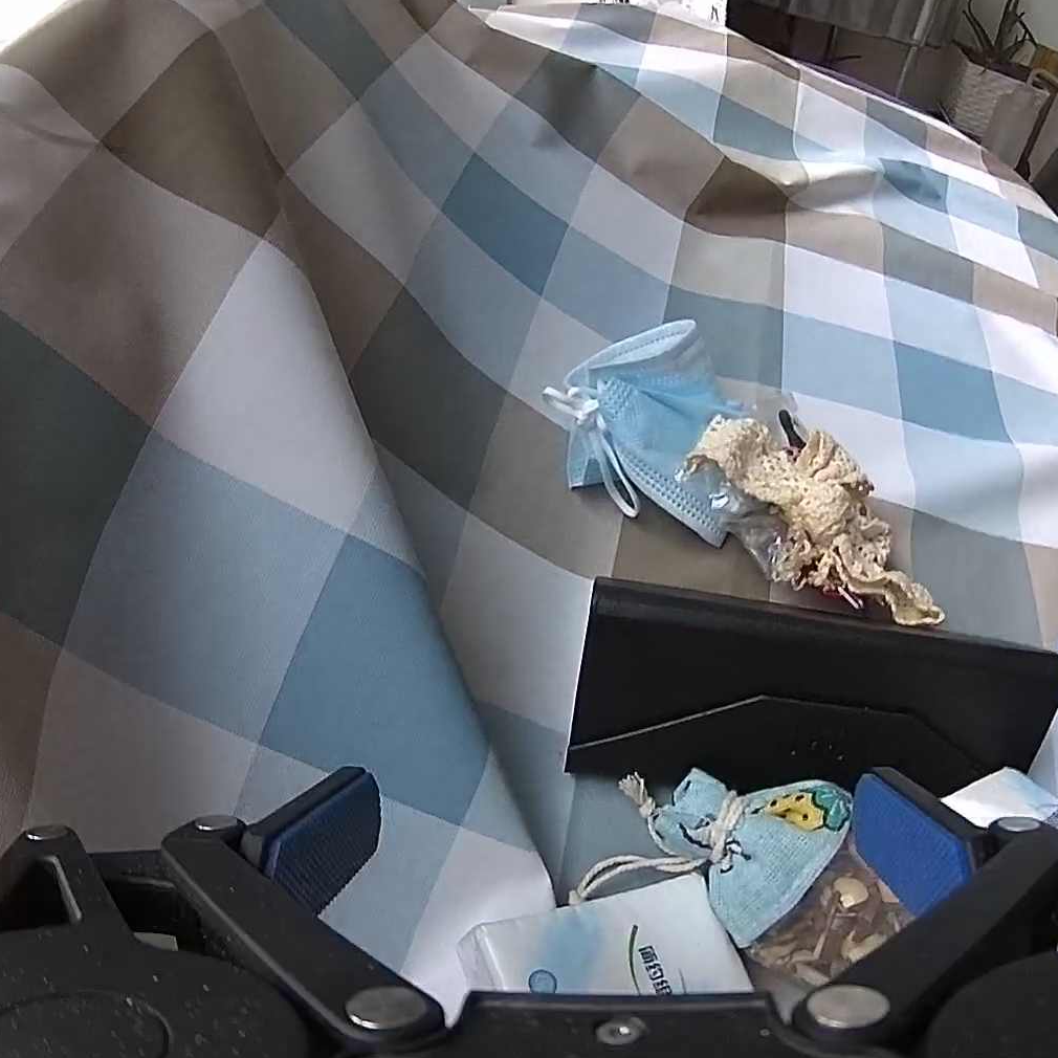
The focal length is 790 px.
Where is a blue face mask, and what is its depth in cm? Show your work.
Location: (645, 396)
Endpoints: (601, 352), (714, 545)
Size in the image = √((714 − 601)² + (545 − 352)²) = 224 px
Real size ≈ 8.5 cm
Distance from the camera = focal length × real size ÷ size in the image = 790 × 8.5 ÷ 224 = 30.0 cm
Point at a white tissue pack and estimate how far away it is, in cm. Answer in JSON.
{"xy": [657, 940], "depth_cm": 19.8}
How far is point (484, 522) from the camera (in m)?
0.272
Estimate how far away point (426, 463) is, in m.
0.258
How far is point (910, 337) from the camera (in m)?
0.389
